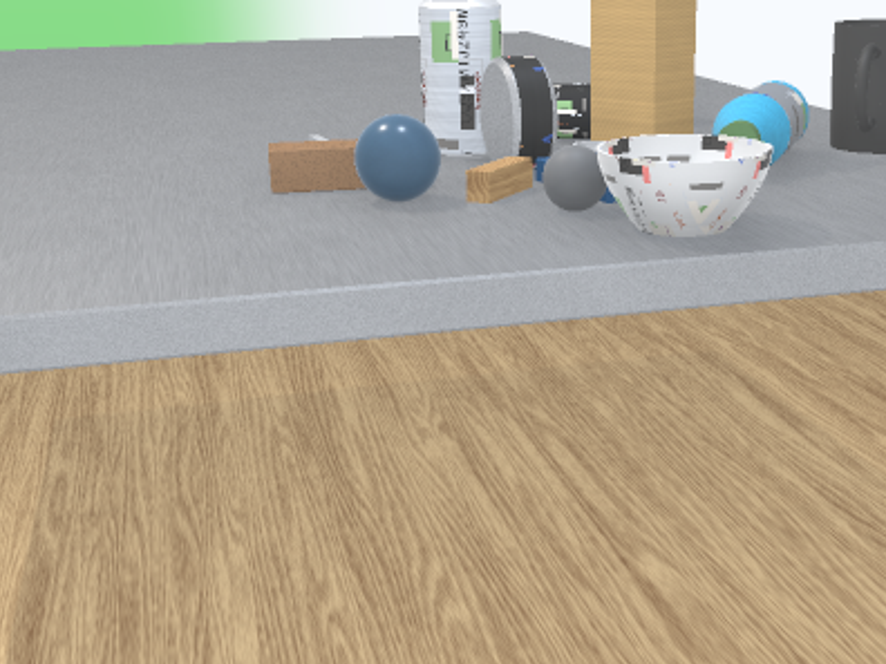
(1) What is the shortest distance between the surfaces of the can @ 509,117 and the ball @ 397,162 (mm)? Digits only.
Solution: 78
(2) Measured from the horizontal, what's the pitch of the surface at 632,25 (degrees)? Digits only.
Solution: 90
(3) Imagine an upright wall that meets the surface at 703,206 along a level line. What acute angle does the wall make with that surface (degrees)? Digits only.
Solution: 31
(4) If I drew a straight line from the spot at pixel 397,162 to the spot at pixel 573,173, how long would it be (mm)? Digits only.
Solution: 120
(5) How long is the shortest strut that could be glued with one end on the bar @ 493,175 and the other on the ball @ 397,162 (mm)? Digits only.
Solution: 18
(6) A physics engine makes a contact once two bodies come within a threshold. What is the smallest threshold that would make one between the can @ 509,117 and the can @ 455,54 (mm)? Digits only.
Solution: 17
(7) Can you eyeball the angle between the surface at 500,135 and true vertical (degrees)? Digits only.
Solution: 0
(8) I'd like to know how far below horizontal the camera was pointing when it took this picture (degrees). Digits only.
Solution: 17
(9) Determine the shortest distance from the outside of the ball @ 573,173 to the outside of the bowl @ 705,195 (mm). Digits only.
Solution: 14
